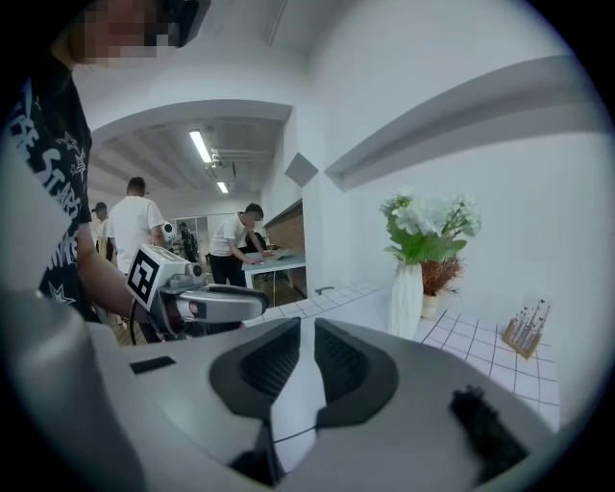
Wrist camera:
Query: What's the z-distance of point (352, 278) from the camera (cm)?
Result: 105.0 cm.
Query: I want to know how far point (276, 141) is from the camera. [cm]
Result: 256.3 cm.
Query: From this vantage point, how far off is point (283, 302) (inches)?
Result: 84.3 in.
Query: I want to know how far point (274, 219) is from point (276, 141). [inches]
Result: 68.8 in.
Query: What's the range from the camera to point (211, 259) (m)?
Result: 1.599 m.
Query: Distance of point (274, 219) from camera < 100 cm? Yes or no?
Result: No.
